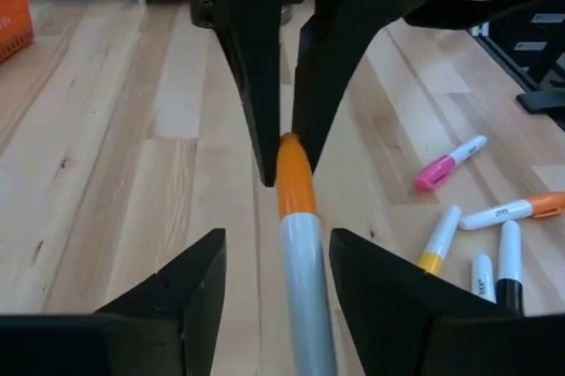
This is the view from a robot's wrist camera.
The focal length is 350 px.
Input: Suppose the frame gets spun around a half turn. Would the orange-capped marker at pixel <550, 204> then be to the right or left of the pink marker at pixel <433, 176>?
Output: Left
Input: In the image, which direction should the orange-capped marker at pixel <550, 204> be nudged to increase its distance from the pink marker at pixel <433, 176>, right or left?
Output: Right
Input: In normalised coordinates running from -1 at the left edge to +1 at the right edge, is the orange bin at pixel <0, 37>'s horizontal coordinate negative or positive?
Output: Negative
